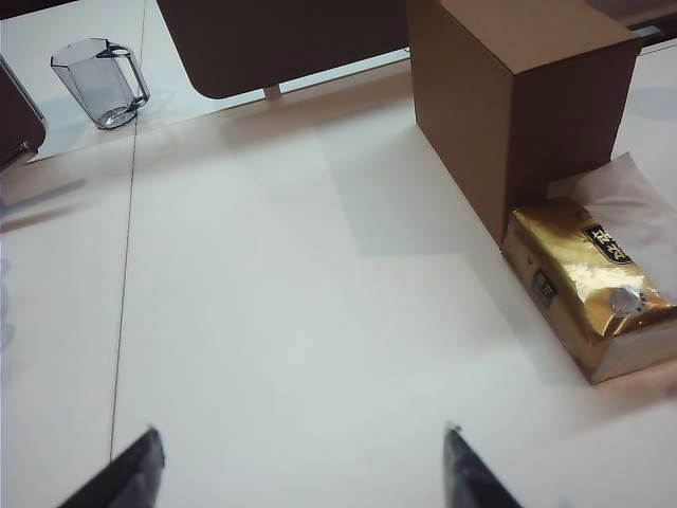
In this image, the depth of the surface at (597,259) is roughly 337mm.
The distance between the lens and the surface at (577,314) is 330mm.
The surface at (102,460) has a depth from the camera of 362mm.
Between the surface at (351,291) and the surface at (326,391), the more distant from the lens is the surface at (351,291).
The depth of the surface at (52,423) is 391mm.
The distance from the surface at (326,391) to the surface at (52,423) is 226mm.
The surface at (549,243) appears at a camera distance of 359mm.
